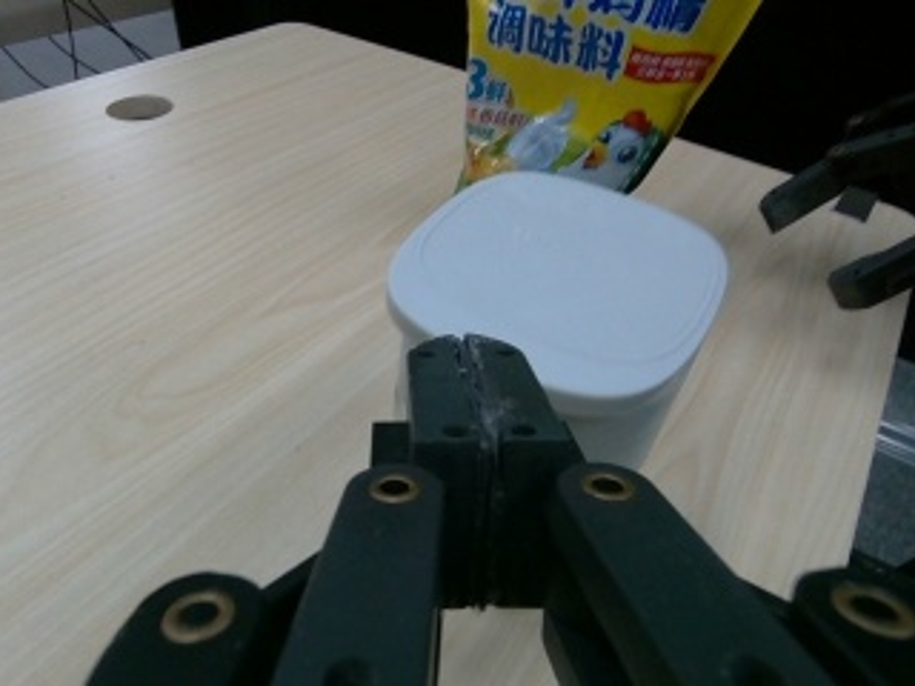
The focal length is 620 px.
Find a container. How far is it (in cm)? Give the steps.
Location: (559, 270)
Edges: (422, 226), (691, 365)
Size in the image = √((691 − 422)² + (365 − 226)²) = 303 px
Real size ≈ 7.4 cm
Distance = focal length × real size / size in the image = 620 × 7.4 / 303 = 15.1 cm
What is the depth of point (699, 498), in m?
0.24
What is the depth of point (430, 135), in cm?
47.3
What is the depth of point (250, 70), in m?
0.55
